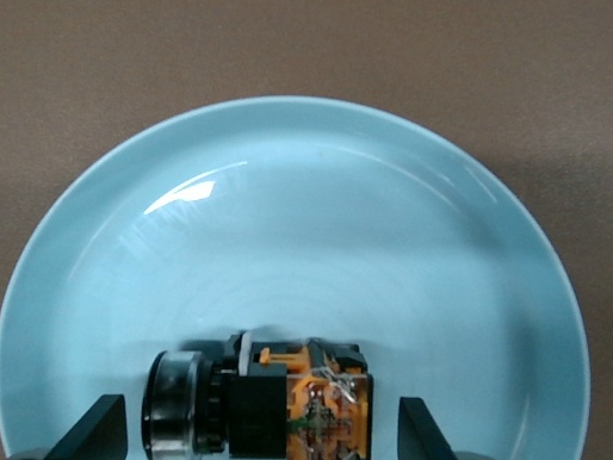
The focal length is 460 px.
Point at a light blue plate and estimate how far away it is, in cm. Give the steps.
Location: (302, 218)
Edge pixels: (1, 313), (579, 313)
Span in pixels = 579 - 1 = 578 px
True span ≈ 17.6 cm
Distance = focal length × true span / span in pixels = 460 × 17.6 / 578 = 14.0 cm
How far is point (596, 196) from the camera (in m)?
0.151
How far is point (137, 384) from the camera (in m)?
0.158
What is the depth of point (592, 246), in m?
0.153
